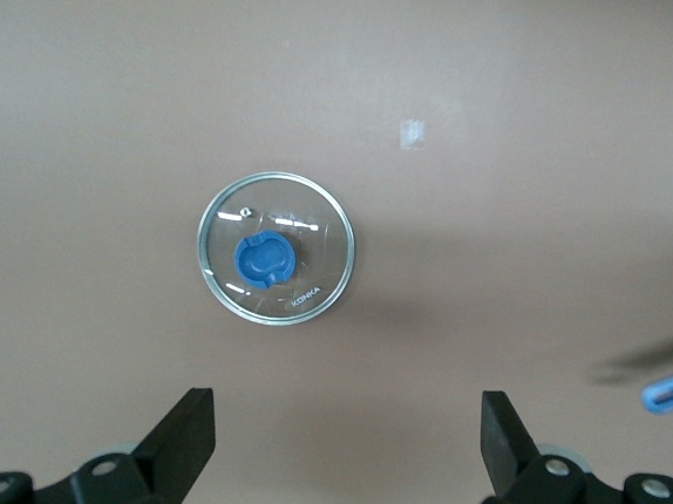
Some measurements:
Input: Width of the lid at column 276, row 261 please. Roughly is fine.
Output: 17 centimeters.
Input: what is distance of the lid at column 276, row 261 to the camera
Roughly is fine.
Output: 46 centimeters.
